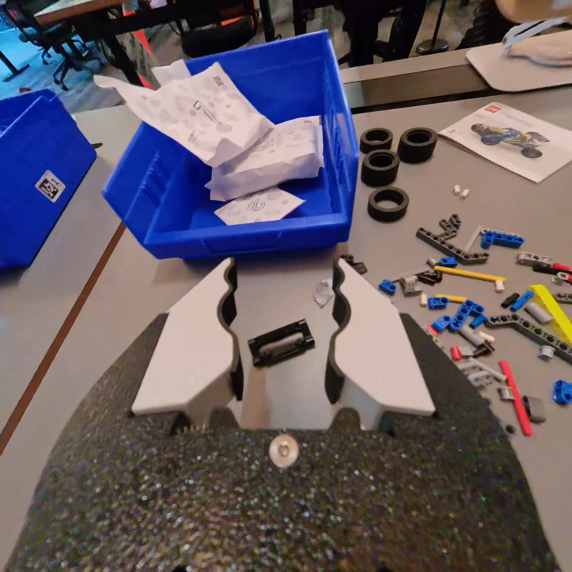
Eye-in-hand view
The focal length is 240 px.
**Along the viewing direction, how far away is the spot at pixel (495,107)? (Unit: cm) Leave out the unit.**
32.8

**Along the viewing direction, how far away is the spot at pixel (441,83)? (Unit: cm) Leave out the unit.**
39.3

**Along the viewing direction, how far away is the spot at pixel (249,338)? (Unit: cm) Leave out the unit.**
22.6

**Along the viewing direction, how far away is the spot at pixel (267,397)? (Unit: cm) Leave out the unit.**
19.7

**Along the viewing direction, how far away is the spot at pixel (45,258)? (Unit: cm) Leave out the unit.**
33.2

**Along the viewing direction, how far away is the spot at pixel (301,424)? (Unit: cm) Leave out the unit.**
18.4

